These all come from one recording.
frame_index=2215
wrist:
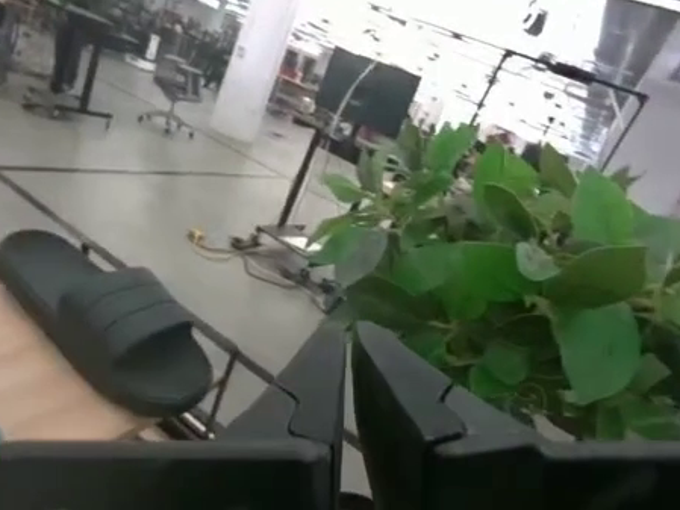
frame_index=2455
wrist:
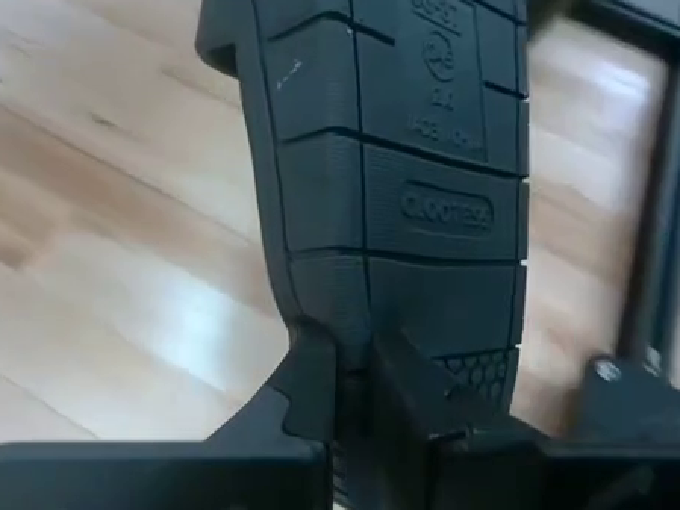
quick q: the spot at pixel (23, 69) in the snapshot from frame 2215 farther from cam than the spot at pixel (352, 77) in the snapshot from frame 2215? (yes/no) yes
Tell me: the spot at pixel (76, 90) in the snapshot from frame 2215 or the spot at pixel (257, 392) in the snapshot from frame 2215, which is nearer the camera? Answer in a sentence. I'd say the spot at pixel (257, 392) in the snapshot from frame 2215.
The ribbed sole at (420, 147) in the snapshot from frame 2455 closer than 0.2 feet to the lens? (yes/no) no
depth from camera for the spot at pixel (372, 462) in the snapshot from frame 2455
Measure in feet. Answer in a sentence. It's 0.3 feet away.
